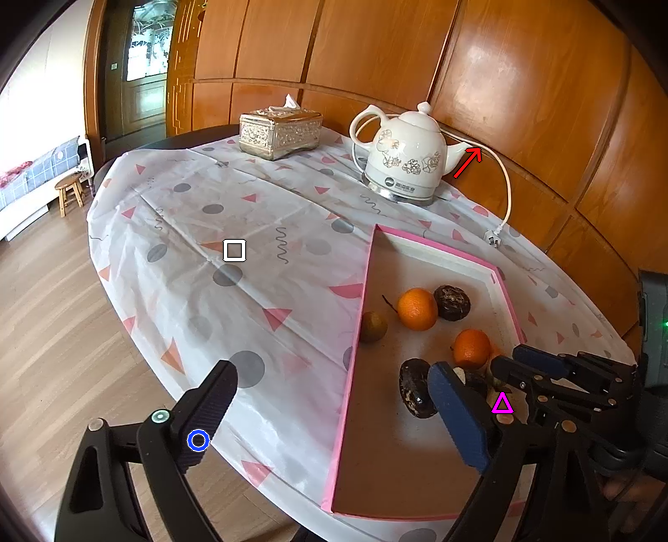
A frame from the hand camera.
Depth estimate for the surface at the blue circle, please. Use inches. 2.6
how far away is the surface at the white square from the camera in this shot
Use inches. 10.5
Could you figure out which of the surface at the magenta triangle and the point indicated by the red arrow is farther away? point indicated by the red arrow
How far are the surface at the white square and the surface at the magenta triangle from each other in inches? 11.9
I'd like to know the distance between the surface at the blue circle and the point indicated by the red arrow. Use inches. 24.3
